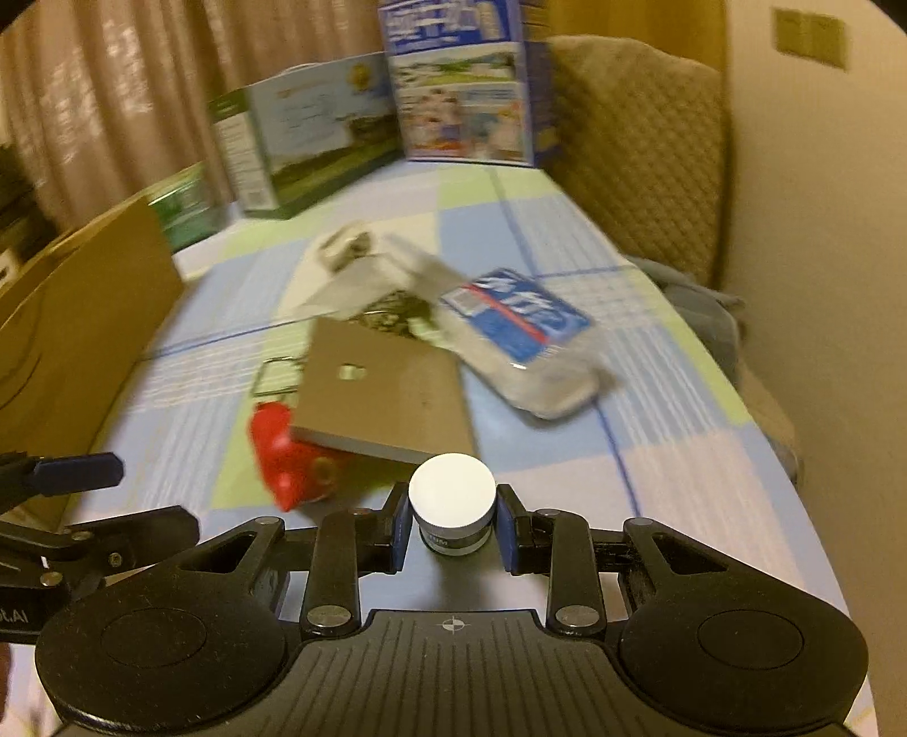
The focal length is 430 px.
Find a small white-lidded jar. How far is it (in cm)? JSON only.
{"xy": [452, 490], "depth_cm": 12.9}
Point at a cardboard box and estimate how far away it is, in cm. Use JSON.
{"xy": [111, 275], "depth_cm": 28.9}
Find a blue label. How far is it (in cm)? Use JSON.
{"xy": [505, 305], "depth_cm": 21.9}
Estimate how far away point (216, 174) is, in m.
1.201
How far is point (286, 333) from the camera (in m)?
0.317
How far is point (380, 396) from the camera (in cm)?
19.8
